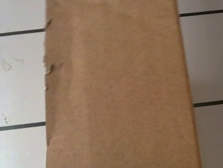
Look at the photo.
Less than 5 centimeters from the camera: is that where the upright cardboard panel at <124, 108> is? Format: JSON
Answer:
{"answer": false}
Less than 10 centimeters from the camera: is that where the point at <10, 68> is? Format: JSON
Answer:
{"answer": false}
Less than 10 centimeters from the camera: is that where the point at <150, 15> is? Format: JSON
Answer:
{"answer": true}
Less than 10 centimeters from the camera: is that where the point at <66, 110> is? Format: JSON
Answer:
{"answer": true}
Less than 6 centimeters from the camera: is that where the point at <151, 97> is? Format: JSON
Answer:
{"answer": false}
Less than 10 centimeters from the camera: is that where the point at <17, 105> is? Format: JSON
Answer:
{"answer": false}
